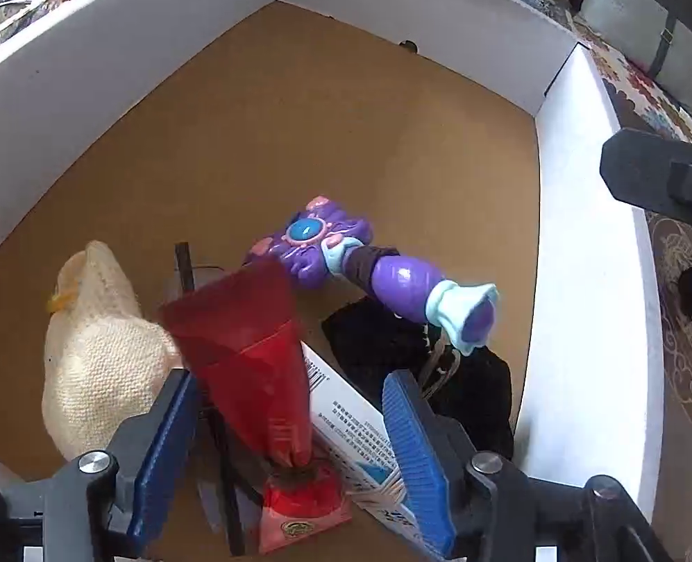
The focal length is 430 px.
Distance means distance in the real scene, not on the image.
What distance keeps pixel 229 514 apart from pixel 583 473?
0.483 ft

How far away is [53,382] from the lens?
0.131 m

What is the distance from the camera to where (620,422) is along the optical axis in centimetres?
13.5

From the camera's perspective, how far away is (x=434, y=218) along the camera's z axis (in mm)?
270

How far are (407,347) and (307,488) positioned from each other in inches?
2.96

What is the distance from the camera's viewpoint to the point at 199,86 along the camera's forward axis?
270mm

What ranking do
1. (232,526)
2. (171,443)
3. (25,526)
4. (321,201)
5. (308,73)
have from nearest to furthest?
1. (25,526)
2. (171,443)
3. (232,526)
4. (321,201)
5. (308,73)

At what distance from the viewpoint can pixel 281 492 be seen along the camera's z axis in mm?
138

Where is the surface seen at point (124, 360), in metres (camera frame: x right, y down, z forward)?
(-0.080, 0.030, 0.140)

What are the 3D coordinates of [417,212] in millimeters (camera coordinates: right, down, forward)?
(46, -43, 268)

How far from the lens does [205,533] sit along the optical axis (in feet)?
0.493

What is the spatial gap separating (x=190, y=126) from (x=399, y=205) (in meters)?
0.143

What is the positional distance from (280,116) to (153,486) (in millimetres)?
258

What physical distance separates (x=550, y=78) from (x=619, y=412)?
13.12 inches

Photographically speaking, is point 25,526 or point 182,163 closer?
point 25,526

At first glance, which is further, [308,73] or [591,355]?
[308,73]

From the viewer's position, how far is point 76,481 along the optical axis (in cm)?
6.1

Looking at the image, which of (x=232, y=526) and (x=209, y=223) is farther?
(x=209, y=223)

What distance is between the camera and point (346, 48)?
1.133 ft

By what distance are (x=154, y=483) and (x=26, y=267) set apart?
17.1 cm

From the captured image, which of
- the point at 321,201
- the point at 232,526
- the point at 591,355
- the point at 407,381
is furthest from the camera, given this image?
the point at 321,201

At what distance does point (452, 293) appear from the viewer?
0.515ft

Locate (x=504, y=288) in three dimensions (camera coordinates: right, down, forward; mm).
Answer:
(101, 5, 260)
